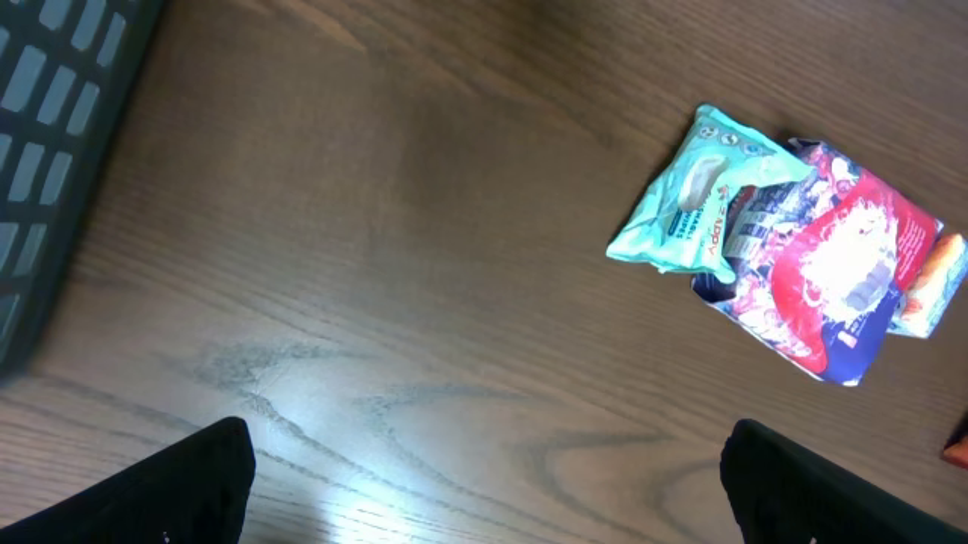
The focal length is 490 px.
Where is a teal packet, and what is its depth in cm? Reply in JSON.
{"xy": [728, 159], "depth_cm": 30.6}
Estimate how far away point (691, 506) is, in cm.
36.4
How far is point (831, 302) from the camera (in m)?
0.307
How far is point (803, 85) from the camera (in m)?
0.368
